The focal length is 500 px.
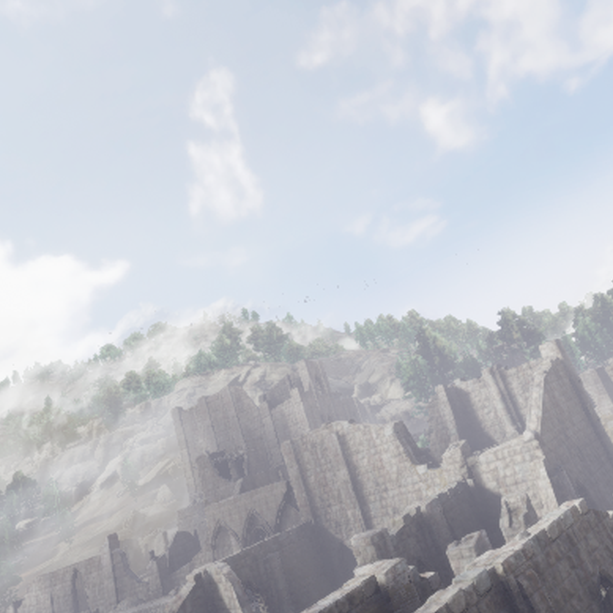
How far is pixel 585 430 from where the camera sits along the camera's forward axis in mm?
33712

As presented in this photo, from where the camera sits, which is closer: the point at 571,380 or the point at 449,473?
the point at 449,473

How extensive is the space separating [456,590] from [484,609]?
3.33 feet

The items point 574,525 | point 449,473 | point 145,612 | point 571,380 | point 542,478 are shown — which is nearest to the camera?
point 574,525

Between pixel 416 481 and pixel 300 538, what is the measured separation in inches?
422

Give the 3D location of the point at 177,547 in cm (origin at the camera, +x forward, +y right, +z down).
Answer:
(5267, -1265, 2370)

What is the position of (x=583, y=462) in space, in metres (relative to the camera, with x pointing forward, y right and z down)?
(31.43, 16.93, 9.46)

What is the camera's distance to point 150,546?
82145mm

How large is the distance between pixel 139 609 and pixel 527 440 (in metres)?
36.8

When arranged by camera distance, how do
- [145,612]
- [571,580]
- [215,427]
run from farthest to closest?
[215,427] → [145,612] → [571,580]

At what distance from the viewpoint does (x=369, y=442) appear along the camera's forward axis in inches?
1441

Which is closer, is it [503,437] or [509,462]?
[509,462]

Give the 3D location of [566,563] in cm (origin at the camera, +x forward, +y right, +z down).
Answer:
(1604, 795, 779)

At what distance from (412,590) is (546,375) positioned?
20.7 m

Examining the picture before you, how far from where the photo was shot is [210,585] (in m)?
33.0

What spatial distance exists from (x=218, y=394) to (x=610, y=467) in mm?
50672

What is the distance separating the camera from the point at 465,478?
31.2 m

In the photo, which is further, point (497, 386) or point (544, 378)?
point (497, 386)

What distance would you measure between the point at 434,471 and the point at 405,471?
2.18 m

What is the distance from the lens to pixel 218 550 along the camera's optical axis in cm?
4708

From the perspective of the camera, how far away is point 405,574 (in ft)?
56.7

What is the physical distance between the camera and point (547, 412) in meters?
31.0

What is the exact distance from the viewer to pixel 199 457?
61.4m
